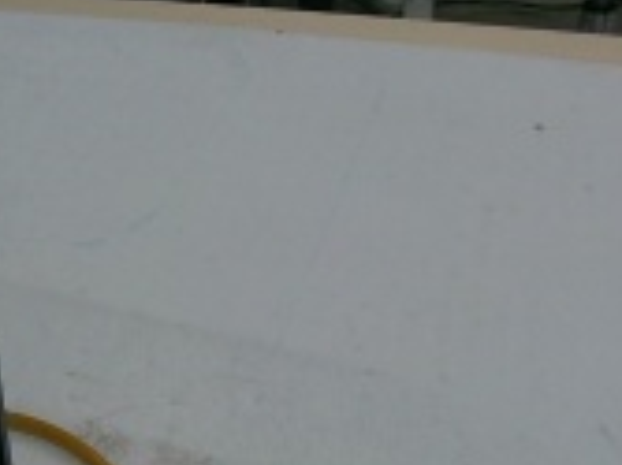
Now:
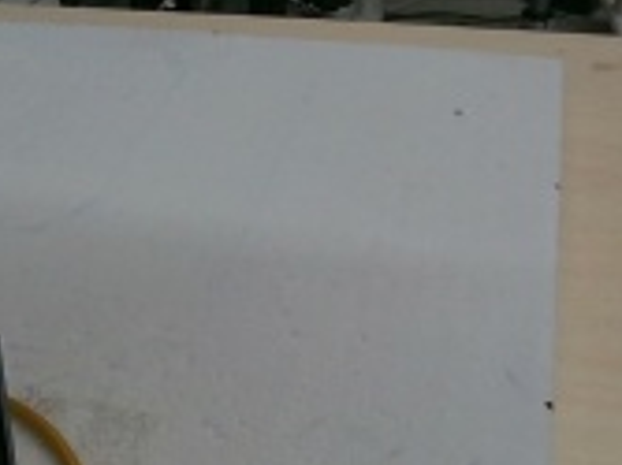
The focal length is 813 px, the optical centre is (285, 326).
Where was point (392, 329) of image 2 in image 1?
[475, 371]
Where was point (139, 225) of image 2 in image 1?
[203, 243]
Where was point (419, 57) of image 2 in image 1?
[495, 64]
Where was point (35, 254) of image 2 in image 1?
[94, 272]
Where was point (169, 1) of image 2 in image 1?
out of view
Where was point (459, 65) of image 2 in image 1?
[539, 74]
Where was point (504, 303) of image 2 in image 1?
[595, 345]
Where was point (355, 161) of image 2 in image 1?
[430, 179]
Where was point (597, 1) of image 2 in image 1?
out of view
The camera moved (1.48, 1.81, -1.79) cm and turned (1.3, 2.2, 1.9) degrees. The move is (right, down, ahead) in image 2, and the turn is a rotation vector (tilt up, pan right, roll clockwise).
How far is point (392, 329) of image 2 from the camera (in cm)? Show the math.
Same point in image 1: (475, 371)
Lens distortion: small
Corrected for the turn = (475, 371) rotated by (-1.3, -2.2, -1.9) degrees = (444, 383)
Shift in y = 383 - 329 = 54 px
Pixels from centre = 383 - 326 = 57 px
Depth = (focal length * move down - pixels from centre * move ahead) / shift = (813 * 1.81 - 57 * (-1.79)) / 54 = (1471.53 - (-102.03)) / 54 = 1573.56 / 54 = 29.1 cm
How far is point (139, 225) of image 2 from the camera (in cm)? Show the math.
Same point in image 1: (203, 243)
Lens distortion: small
Corrected for the turn = (203, 243) rotated by (-1.3, -2.2, -1.9) degrees = (169, 265)
Shift in y = 265 - 225 = 40 px
Pixels from centre = 265 - 326 = -61 px
Depth = (focal length * move down - pixels from centre * move ahead) / shift = (813 * 1.81 - (-61) * (-1.79)) / 40 = (1471.53 - 109.19) / 40 = 1362.34 / 40 = 34.1 cm
